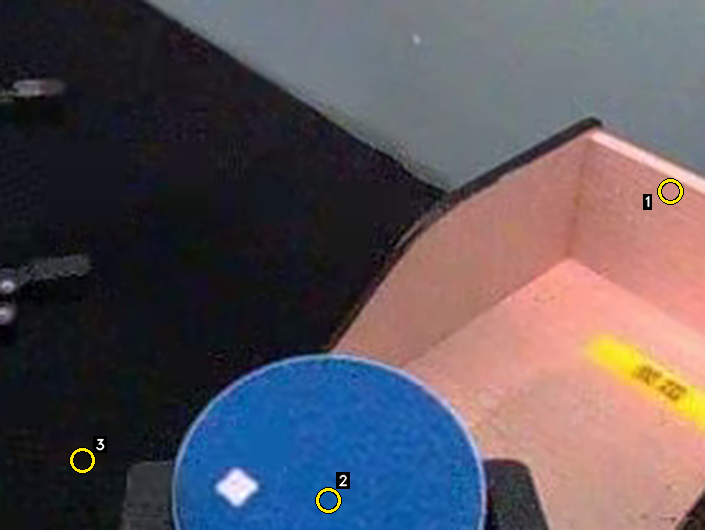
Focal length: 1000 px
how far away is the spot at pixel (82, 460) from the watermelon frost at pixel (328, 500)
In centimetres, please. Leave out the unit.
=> 27.7
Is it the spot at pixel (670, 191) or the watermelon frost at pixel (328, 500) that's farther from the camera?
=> spot at pixel (670, 191)
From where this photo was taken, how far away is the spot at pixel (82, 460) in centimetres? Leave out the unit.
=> 40.3
